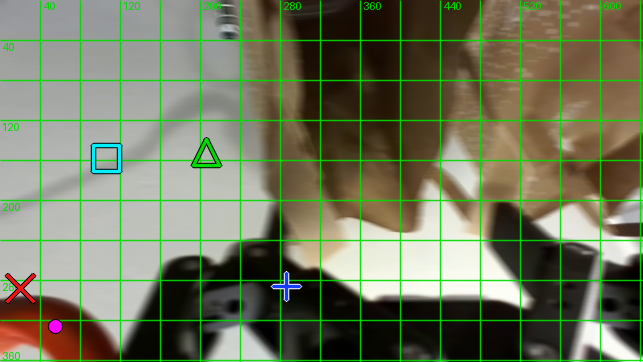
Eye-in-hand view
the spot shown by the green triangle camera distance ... 52.7 cm
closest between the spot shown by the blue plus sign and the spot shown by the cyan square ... the spot shown by the blue plus sign
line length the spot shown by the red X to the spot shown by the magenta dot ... 36.6 cm
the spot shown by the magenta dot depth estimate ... 11.2 cm
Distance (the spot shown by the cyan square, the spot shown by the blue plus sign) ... 47.8 cm
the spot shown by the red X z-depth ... 38.4 cm
